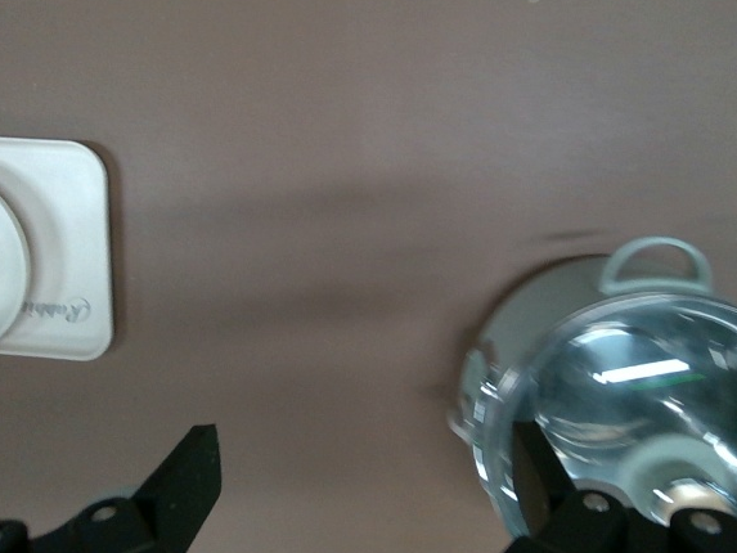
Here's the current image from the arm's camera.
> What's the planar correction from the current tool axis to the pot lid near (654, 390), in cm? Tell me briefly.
It's 23.2 cm right and 9.0 cm down.
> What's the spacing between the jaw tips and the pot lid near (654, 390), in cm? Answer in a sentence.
From the fingertips, the distance to the pot lid near (654, 390) comes to 35.2 cm.
